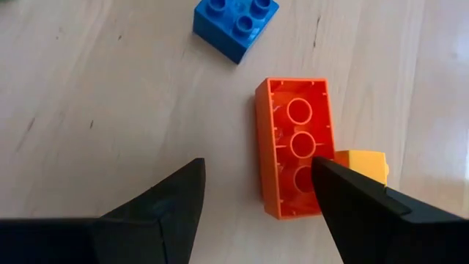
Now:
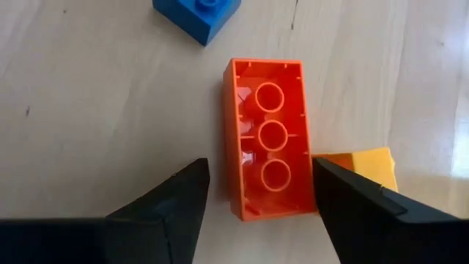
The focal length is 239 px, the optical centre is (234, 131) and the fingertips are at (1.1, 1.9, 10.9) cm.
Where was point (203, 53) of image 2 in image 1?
[236, 71]
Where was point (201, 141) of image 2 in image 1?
[237, 150]
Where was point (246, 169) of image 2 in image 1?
[280, 175]
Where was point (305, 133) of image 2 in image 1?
[331, 142]
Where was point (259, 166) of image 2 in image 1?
[291, 171]
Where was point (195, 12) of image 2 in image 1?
[232, 37]
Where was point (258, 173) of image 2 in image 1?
[290, 178]
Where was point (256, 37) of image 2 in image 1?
[282, 54]
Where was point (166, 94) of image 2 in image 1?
[205, 108]
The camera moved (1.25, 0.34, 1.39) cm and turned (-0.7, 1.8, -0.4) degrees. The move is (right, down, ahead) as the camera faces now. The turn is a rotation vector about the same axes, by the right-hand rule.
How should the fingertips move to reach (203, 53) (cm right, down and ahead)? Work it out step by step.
Match in image 1: (236, 71)
Lens distortion: small
With the camera's turn undone = (236, 71) rotated by (0.7, -1.8, 0.4) degrees = (229, 68)
Shift in x = 229 - 203 = 26 px
Pixels from centre = 229 - 234 = -5 px
Depth = (focal length * move right - pixels from centre * move ahead) / shift = (239 * 1.25 - (-5) * 1.39) / 26 = (298.75 - (-6.95)) / 26 = 305.7 / 26 = 11.8 cm
Right of the camera = (x - centre x) * depth / focal length = (203 - 234) * 11.8 / 239 = -1.5 cm
Down from the camera = (y - centre y) * depth / focal length = (53 - 131) * 11.8 / 239 = -3.9 cm
Offset = (right, down, depth) - fingertips = (-1.5, -3.9, 11.8) - (1.1, 1.9, 10.9) = (-2.6, -5.8, 0.9) cm
Between the fingers? no
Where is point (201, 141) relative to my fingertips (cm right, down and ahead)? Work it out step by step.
Match in image 1: (237, 150)
Lens distortion: small
With the camera's turn undone = (237, 150) rotated by (0.7, -1.8, 0.4) degrees = (229, 147)
Shift in x = 229 - 201 = 28 px
Pixels from centre = 229 - 234 = -5 px
Depth = (focal length * move right - pixels from centre * move ahead) / shift = (239 * 1.25 - (-5) * 1.39) / 28 = (298.75 - (-6.95)) / 28 = 305.7 / 28 = 10.9 cm
Right of the camera = (x - centre x) * depth / focal length = (201 - 234) * 10.9 / 239 = -1.5 cm
Down from the camera = (y - centre y) * depth / focal length = (141 - 131) * 10.9 / 239 = 0.5 cm
Offset = (right, down, depth) - fingertips = (-1.5, 0.5, 10.9) - (1.1, 1.9, 10.9) = (-2.6, -1.4, 0.0) cm
Between the fingers? maybe
